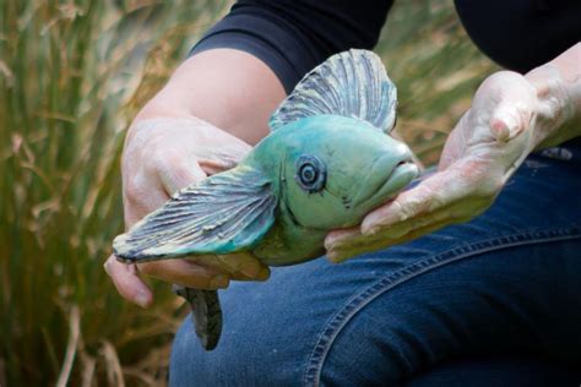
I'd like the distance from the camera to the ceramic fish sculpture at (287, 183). 114.0cm.
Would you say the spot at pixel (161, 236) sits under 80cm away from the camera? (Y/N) N.
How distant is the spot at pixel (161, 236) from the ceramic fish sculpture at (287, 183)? 9.0cm.
